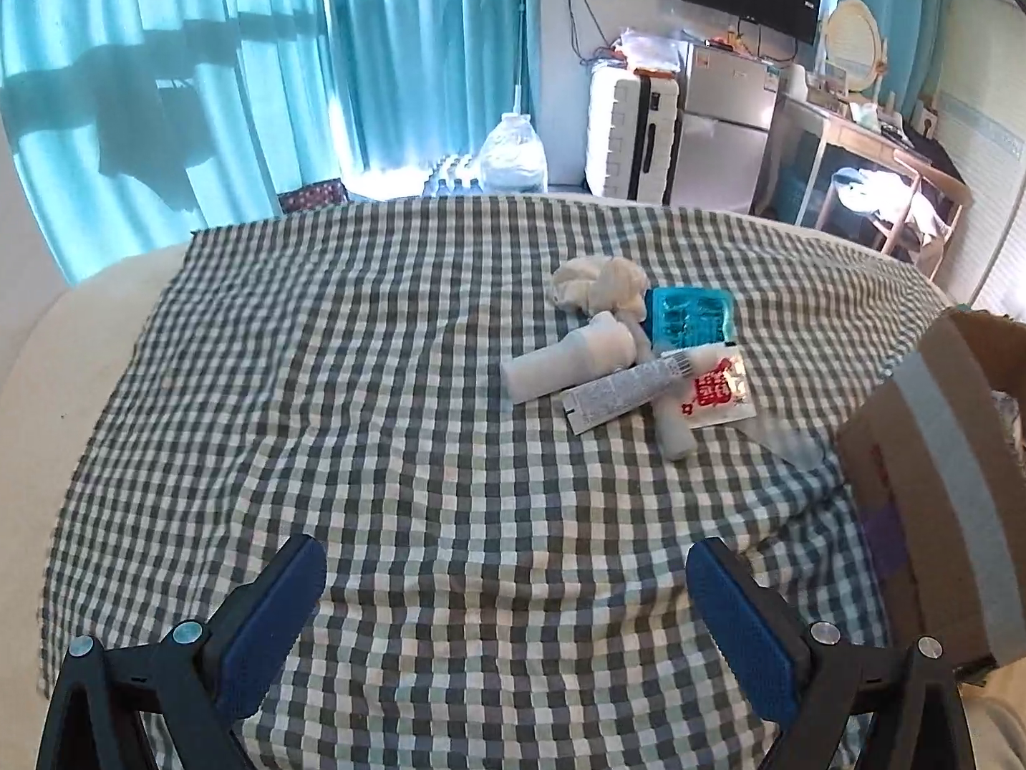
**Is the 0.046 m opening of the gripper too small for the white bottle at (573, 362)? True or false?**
false

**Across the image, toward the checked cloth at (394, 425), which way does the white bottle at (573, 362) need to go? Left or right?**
left

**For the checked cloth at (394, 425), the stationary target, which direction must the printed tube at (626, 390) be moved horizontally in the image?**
left

